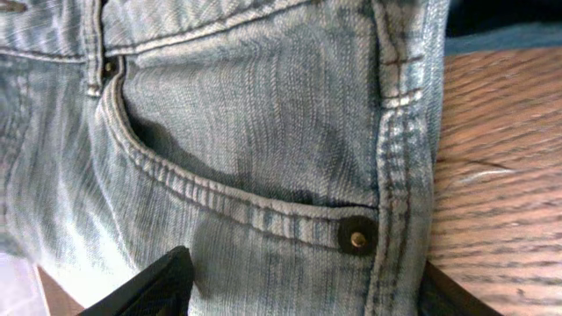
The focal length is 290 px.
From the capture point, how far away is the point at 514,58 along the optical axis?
73 mm

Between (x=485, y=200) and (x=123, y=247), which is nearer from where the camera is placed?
(x=485, y=200)

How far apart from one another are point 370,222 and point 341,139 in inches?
0.93

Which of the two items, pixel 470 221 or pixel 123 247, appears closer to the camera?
pixel 470 221

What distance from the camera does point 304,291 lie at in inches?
3.36

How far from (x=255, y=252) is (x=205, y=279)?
0.02 m

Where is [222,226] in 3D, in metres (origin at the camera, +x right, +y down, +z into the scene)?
(-0.020, 0.024, 0.101)

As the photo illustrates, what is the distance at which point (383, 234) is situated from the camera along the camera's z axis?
0.07 metres

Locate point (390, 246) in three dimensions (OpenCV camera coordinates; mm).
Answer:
(29, 23, 73)

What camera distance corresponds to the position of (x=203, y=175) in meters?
0.11

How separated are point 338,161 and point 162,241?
7.8 centimetres

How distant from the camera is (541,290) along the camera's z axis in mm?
77

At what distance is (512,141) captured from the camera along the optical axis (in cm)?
7.6

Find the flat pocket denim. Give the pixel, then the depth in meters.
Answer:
(262, 132), 0.092 meters

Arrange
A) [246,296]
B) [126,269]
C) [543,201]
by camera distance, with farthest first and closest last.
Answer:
1. [126,269]
2. [246,296]
3. [543,201]

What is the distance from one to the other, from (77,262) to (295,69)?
0.484 feet

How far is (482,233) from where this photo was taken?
8.1 cm

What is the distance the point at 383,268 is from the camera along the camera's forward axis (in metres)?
0.07
